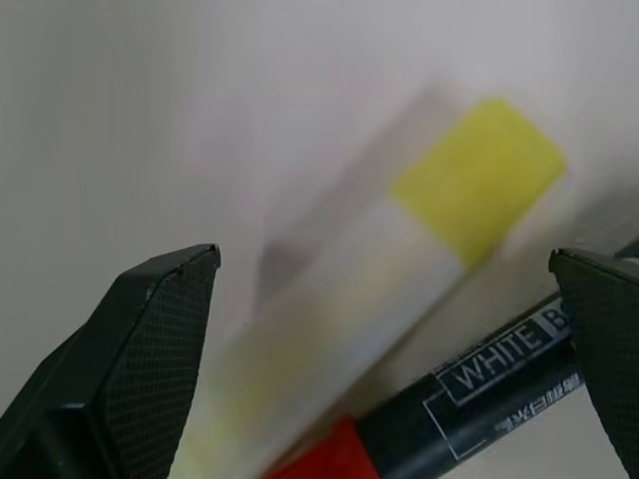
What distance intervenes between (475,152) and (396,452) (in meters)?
0.068

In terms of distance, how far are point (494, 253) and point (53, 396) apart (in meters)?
0.096

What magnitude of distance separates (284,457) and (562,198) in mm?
90

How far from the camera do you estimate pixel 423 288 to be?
0.346 ft

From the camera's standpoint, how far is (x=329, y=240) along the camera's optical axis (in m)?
0.120

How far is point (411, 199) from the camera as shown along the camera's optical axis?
111 mm

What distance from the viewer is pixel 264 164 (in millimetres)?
126

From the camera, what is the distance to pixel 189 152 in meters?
0.127

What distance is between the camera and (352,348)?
4.18 inches

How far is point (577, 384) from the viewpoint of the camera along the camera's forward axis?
0.327 feet

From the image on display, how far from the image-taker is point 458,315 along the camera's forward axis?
4.52 inches

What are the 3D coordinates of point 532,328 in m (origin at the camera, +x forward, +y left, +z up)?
(0.102, -0.045, -0.019)

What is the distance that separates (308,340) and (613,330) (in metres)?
0.059

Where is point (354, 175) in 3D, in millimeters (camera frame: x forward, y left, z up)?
(124, -9, 16)

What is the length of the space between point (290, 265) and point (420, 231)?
33 millimetres

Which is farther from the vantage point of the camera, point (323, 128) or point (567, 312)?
point (323, 128)

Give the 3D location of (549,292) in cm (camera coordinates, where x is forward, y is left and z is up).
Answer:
(11.6, -5.6, -1.3)

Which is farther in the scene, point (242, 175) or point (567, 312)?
point (242, 175)

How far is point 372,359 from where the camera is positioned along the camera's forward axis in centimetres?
10.7

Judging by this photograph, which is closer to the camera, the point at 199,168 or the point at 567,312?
the point at 567,312
